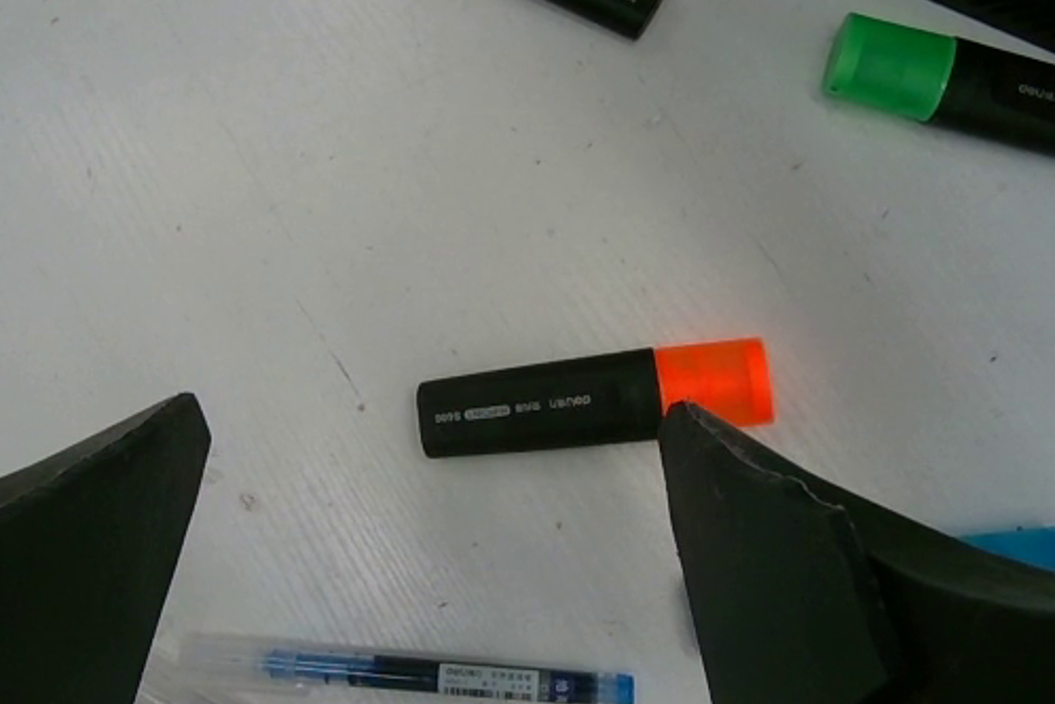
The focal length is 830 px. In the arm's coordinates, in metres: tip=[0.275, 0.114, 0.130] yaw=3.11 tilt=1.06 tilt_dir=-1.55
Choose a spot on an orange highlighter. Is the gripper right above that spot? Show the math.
Orange highlighter: pixel (595, 400)
Going straight down, the gripper lands at: (480, 441)
Error right in the image ≈ 0.034 m
Error up in the image ≈ 0.012 m
Image right, in the arm's axes = (cos(yaw), sin(yaw)) = (cos(3.11), sin(3.11)) = (-1.000, 0.032)
Image up, in the arm's axes = (-sin(yaw), cos(yaw)) = (-0.032, -1.000)
Move = error right × image right + error up × image up = 0.034 × (-1.000, 0.032) + 0.012 × (-0.032, -1.000) = (-0.034, -0.011) m
Target = tip + move = (0.275, 0.114) + (-0.034, -0.011) = (0.241, 0.103) m
Distance to move = √((-0.034)² + (-0.011)²) = 0.036 m
Lined up (within 0.02 m)? 0.036 ≥ 0.02, so no
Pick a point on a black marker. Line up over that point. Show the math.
Black marker: pixel (952, 83)
Going straight down, the gripper lands at: (480, 441)
Error right in the image ≈ 0.141 m
Error up in the image ≈ 0.104 m
Image right, in the arm's axes = (cos(yaw), sin(yaw)) = (cos(3.11), sin(3.11)) = (-1.000, 0.032)
Image up, in the arm's axes = (-sin(yaw), cos(yaw)) = (-0.032, -1.000)
Move = error right × image right + error up × image up = 0.141 × (-1.000, 0.032) + 0.104 × (-0.032, -1.000) = (-0.144, -0.099) m
Target = tip + move = (0.275, 0.114) + (-0.144, -0.099) = (0.131, 0.015) m
Distance to move = √((-0.144)² + (-0.099)²) = 0.175 m
Lined up to begin with (within 0.02 m)? 0.175 ≥ 0.02, so no
